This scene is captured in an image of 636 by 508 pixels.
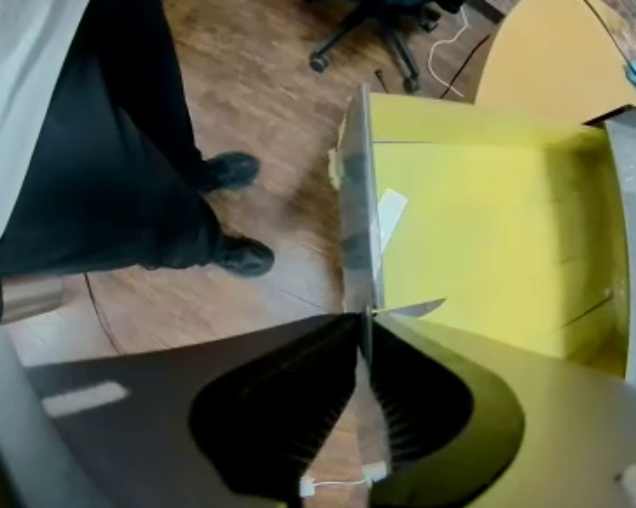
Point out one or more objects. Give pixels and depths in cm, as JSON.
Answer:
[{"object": "small white slip", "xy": [388, 213], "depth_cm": 14.3}]

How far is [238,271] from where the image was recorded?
0.823 m

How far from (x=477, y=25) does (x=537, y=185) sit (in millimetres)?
1500

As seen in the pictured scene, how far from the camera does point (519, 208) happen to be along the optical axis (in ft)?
0.457

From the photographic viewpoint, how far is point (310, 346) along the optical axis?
0.087 m

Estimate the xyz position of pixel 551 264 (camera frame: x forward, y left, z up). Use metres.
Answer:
(0.143, -0.158, -0.017)

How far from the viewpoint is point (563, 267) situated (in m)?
0.144

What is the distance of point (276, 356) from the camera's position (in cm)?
7.5

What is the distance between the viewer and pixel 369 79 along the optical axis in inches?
33.80

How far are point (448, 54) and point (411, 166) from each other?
1.233m

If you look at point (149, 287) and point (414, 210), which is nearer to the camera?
point (414, 210)

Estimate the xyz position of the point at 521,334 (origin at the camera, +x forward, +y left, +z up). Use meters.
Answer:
(0.153, -0.136, -0.064)

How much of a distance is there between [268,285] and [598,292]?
0.836 metres

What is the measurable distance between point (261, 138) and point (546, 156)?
86.4 centimetres

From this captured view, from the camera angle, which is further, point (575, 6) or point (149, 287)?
point (149, 287)

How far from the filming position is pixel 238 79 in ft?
2.690

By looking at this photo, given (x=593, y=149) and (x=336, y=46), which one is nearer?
(x=593, y=149)

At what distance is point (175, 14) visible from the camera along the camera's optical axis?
2.507 ft
